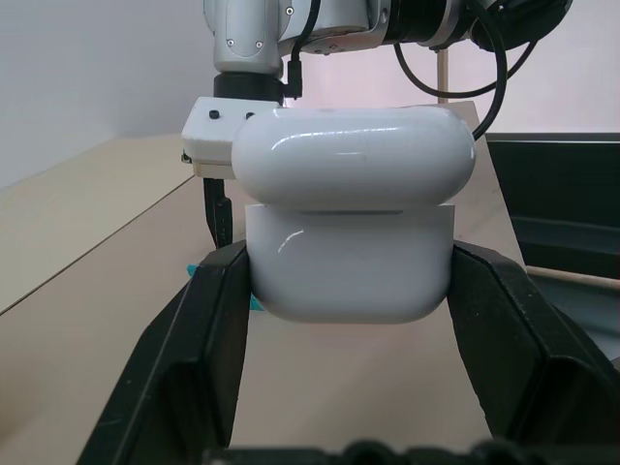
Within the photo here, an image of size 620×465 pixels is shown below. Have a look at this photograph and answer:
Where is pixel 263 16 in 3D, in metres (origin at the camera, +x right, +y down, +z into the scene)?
(-0.029, -0.135, 0.235)

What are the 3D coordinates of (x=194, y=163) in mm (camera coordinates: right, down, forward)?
(-68, -41, 223)

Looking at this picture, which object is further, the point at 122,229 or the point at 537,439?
the point at 122,229

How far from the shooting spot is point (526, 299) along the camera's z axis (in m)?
0.07

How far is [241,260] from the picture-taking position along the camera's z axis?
8.8 cm

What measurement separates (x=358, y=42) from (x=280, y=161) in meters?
0.23

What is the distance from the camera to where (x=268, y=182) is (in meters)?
0.07

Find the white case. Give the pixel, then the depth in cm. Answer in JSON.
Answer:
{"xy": [351, 224], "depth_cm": 8.5}

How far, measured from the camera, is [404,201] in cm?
7.7

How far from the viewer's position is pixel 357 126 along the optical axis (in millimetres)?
73

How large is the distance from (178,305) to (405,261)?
0.05 metres

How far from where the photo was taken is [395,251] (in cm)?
8.6

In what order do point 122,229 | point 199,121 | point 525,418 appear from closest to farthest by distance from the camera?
point 525,418
point 199,121
point 122,229

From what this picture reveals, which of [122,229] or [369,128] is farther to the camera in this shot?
[122,229]

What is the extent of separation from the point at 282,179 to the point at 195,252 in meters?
0.28

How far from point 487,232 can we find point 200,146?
20.8 centimetres

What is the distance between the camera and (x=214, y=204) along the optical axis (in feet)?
0.92

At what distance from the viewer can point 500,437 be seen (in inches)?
2.68
